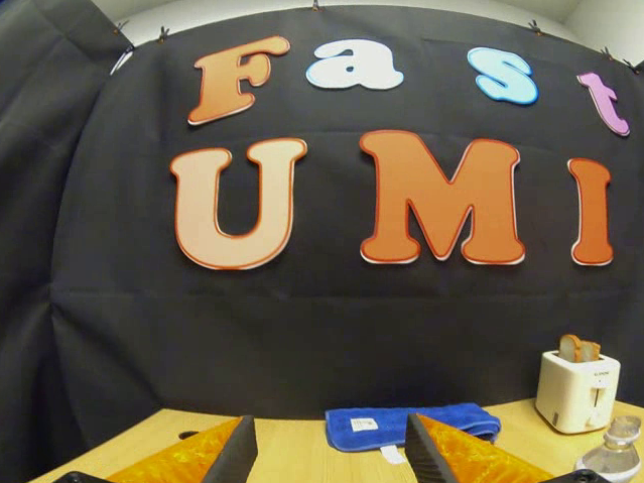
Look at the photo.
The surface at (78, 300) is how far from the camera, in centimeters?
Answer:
57.3 centimeters
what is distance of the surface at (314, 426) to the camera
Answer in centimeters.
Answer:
59.4 centimeters
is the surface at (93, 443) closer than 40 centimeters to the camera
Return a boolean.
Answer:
False
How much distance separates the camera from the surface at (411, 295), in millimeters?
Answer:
613 millimeters
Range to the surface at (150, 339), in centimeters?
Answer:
61.6 centimeters
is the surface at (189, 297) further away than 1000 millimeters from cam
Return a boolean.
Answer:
False
